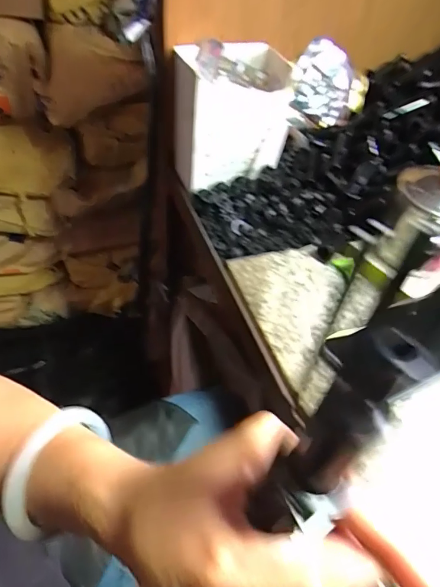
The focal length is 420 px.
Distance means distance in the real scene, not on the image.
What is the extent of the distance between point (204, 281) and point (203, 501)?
2.120 feet

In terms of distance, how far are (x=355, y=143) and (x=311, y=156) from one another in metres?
0.055

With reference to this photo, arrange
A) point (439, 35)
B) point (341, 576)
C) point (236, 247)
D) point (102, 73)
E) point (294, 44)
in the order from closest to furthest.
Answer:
point (341, 576), point (236, 247), point (294, 44), point (439, 35), point (102, 73)

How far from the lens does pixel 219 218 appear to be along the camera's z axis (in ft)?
1.620

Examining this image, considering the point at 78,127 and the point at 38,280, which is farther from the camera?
the point at 38,280

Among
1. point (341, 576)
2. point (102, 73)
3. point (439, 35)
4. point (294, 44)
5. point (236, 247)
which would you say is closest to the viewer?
point (341, 576)

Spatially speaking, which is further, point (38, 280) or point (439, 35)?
point (38, 280)

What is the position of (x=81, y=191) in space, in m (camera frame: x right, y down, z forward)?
(-0.351, -0.260, 1.074)

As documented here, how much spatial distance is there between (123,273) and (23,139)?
1.508 ft

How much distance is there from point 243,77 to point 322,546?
0.519 m

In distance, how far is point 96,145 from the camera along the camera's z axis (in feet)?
3.307

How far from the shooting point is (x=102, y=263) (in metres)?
1.259

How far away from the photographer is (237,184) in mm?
532

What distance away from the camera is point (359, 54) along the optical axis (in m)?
0.619

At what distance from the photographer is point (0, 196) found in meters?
0.997

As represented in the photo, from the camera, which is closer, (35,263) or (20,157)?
(20,157)

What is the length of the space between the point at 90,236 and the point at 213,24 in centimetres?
82.5

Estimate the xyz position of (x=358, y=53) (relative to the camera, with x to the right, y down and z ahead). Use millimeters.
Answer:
(203, -351, 617)

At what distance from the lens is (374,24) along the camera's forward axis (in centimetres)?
57.9

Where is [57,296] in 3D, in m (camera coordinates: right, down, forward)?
(-0.495, 0.008, 1.287)

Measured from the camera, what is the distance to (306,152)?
542mm

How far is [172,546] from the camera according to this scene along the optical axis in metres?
0.149
